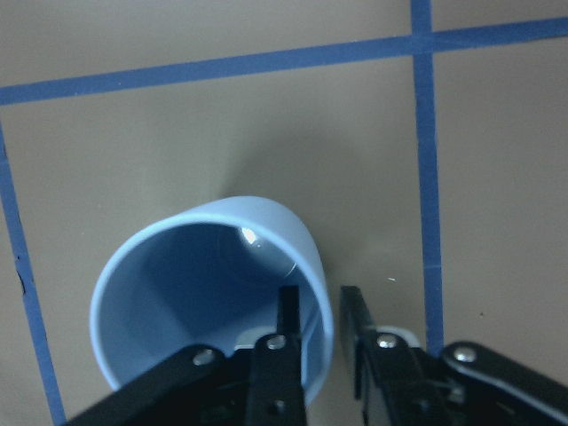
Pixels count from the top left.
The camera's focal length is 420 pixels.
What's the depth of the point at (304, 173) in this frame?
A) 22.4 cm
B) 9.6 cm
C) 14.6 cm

A)

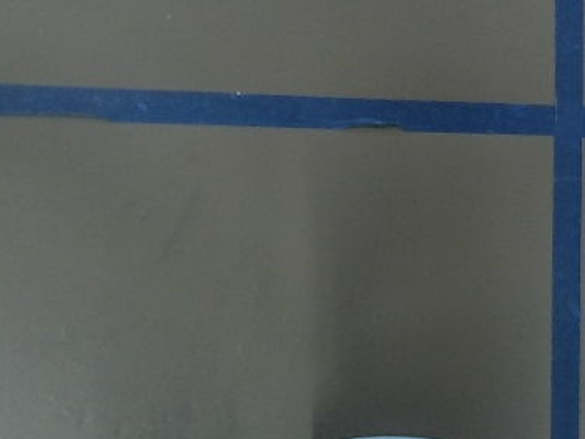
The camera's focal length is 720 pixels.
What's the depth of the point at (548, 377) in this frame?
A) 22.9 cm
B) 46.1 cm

A)

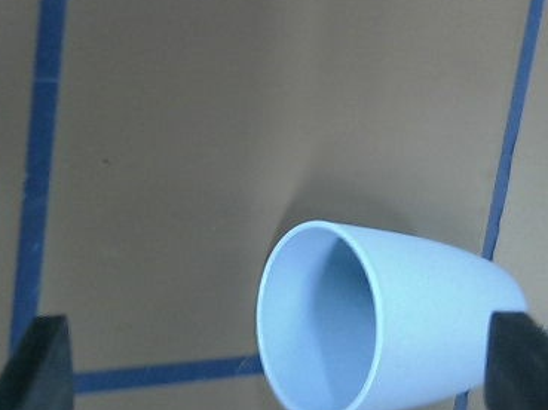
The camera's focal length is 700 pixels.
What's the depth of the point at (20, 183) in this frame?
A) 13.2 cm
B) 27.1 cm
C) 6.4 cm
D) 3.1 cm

B)

